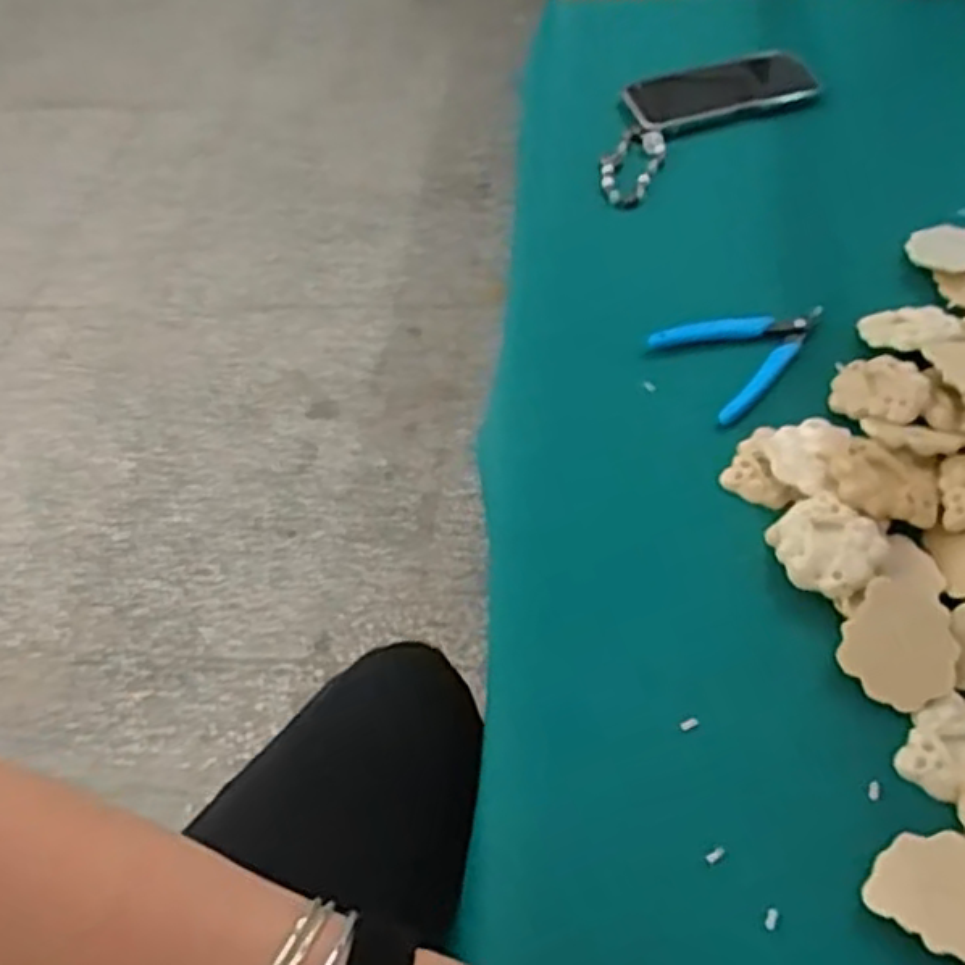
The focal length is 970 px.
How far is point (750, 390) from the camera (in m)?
0.677
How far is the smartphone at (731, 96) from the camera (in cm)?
89.5
